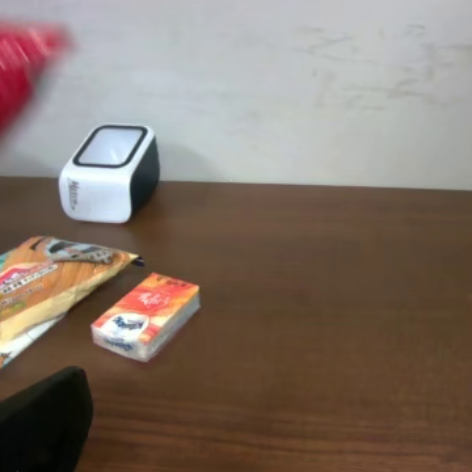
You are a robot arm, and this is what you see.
does the gripper need to shift left to line up with the packet near (143, 320)
yes
